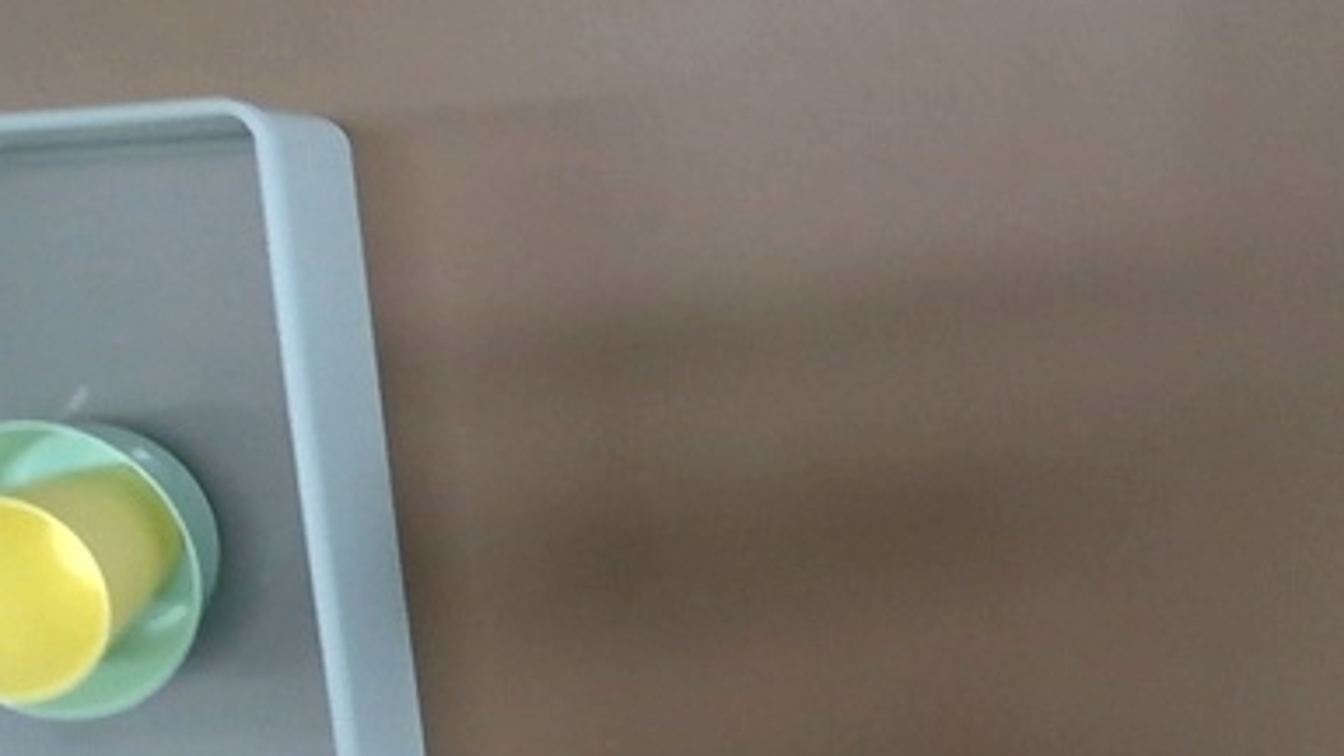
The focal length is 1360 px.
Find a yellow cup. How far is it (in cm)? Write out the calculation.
Location: (19, 586)
Opposite edges: (21, 488), (62, 690)
Span in pixels = √((62 - 21)² + (690 - 488)²) = 206 px
Physical span ≈ 7.6 cm
Depth = focal length · physical span / span in pixels = 1360 · 7.6 / 206 = 50.2 cm
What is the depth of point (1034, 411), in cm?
53.5
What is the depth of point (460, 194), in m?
0.526
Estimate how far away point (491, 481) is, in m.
0.553
